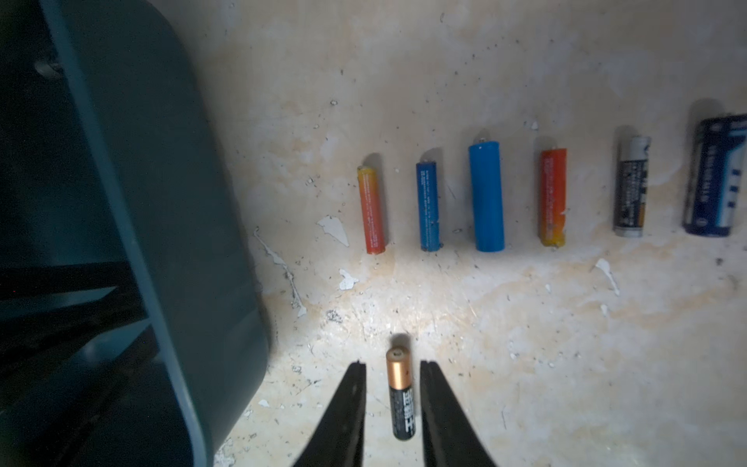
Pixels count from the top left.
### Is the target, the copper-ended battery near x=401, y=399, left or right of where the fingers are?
Hmm, right.

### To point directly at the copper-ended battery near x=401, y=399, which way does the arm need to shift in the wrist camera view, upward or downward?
Should be down.

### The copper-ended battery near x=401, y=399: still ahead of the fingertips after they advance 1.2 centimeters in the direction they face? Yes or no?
yes

